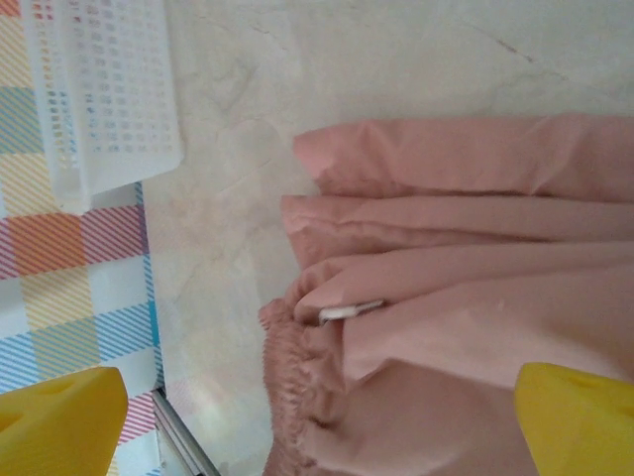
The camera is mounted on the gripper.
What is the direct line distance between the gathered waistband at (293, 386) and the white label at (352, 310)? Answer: 7.1 cm
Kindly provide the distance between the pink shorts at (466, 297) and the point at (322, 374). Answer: 10.1 cm
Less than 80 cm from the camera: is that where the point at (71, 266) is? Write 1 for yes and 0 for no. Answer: 1
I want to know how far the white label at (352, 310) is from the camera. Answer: 18.8 cm
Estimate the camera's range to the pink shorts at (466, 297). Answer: 13.7 cm
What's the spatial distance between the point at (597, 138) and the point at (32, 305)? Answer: 69.3 cm
